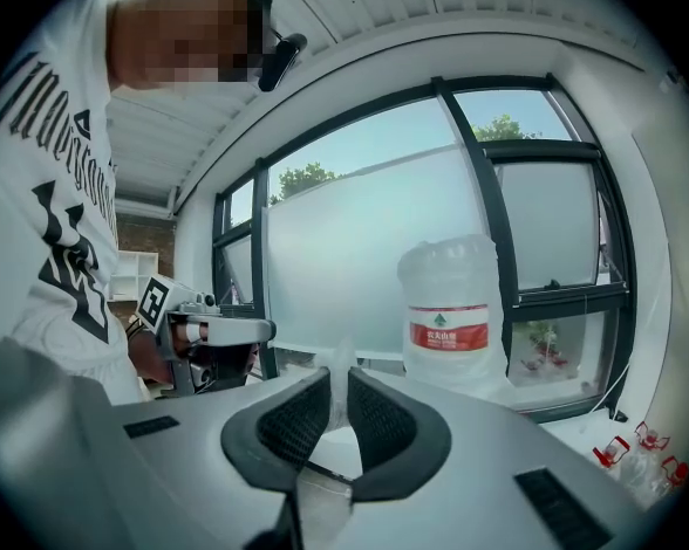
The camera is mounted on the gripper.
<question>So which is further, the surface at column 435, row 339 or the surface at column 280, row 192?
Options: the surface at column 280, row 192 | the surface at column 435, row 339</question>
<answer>the surface at column 280, row 192</answer>
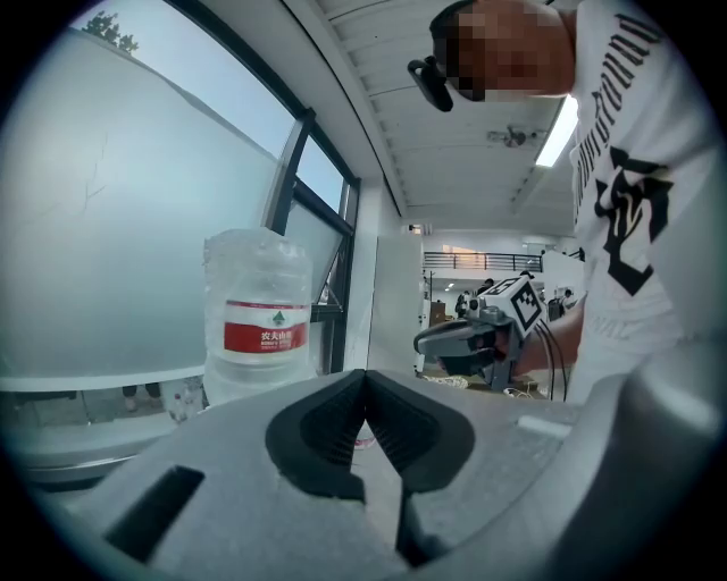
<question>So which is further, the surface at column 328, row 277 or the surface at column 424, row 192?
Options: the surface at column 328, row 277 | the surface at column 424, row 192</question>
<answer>the surface at column 424, row 192</answer>
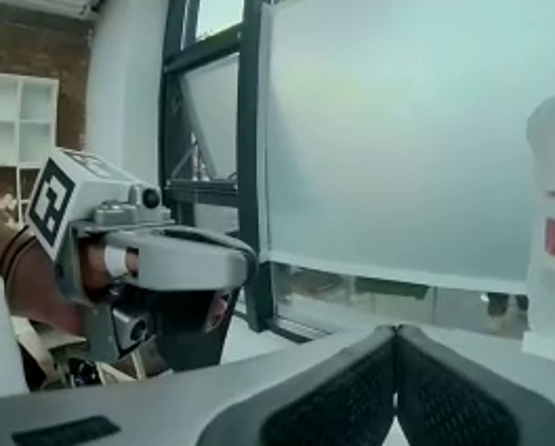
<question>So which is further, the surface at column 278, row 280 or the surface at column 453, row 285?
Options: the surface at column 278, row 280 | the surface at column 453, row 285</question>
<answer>the surface at column 278, row 280</answer>
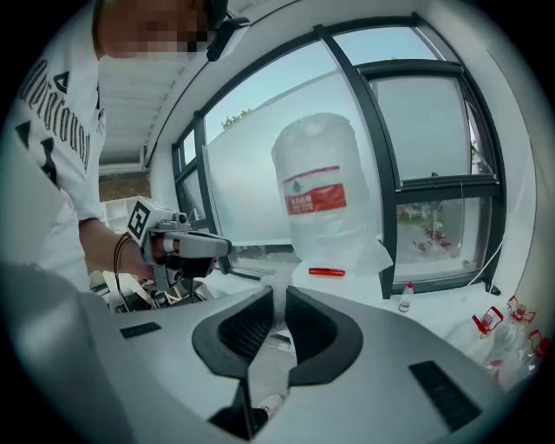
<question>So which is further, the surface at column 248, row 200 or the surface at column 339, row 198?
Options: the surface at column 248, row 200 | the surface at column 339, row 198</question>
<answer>the surface at column 248, row 200</answer>
